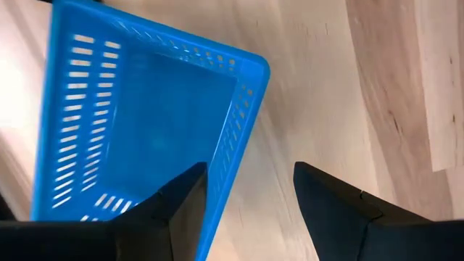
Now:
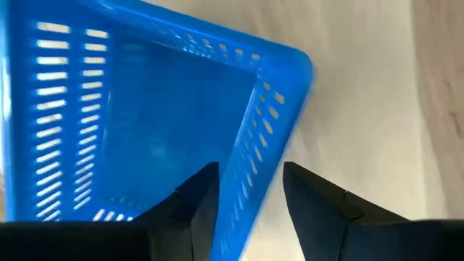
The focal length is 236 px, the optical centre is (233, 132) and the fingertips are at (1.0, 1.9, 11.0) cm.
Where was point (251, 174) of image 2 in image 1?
[226, 162]
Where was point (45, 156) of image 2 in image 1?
[65, 149]
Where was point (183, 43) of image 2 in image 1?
[179, 54]
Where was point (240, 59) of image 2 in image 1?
[222, 65]
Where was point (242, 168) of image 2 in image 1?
[221, 159]
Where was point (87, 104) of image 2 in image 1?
[99, 109]
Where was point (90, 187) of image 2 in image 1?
[97, 178]
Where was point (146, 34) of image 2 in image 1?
[150, 46]
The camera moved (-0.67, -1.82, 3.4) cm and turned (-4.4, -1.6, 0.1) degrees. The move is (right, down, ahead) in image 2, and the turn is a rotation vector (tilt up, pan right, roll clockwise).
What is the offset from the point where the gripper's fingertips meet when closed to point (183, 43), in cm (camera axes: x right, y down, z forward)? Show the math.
Match in image 1: (179, 54)
Lens distortion: small
Without the rotation = (179, 54) rotated by (4.4, 1.6, -0.1) degrees = (184, 34)
Disparity in y = 34 - 43 = -9 px, too small to triangulate
Estimated depth ~ 12.2 cm
Right of the camera = (x - centre x) * depth / focal length = (183 - 233) * 12.2 / 236 = -2.6 cm
Down from the camera = (y - centre y) * depth / focal length = (43 - 132) * 12.2 / 236 = -4.6 cm
From the fingertips = (right, down, depth) - fingertips = (-2.6, -4.6, 12.2) - (1.0, 1.9, 11.0) = (-3.6, -6.5, 1.2) cm
Between the fingers? no
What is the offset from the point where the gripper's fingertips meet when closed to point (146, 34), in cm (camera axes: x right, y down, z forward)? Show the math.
Match in image 1: (150, 46)
Lens distortion: small
Without the rotation = (150, 46) rotated by (4.4, 1.6, -0.1) degrees = (155, 26)
Disparity in x = 155 - 146 = 9 px, too small to triangulate
Estimated depth ~ 12.7 cm
Right of the camera = (x - centre x) * depth / focal length = (146 - 233) * 12.7 / 236 = -4.7 cm
Down from the camera = (y - centre y) * depth / focal length = (34 - 132) * 12.7 / 236 = -5.3 cm
From the fingertips = (right, down, depth) - fingertips = (-4.7, -5.3, 12.7) - (1.0, 1.9, 11.0) = (-5.7, -7.2, 1.7) cm
Between the fingers? no
